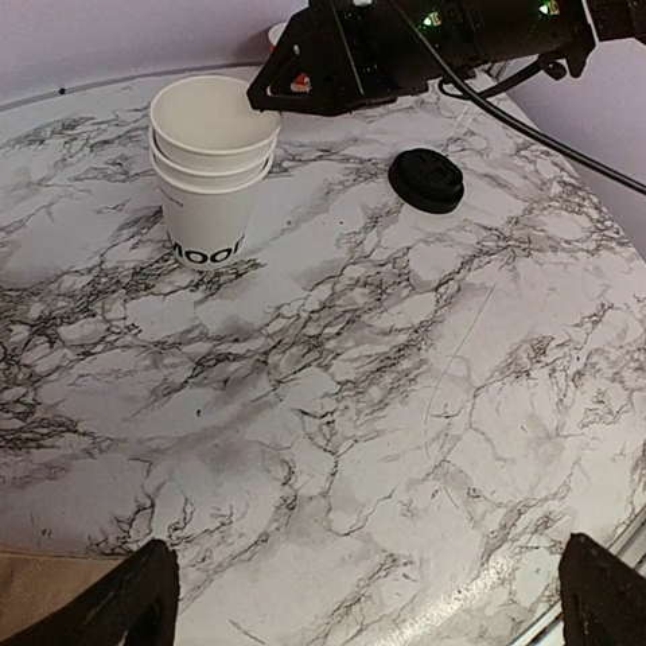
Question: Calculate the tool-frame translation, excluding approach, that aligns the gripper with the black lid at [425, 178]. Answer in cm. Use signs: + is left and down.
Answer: (-6.6, -4.2)

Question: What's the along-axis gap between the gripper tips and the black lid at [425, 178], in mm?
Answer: 439

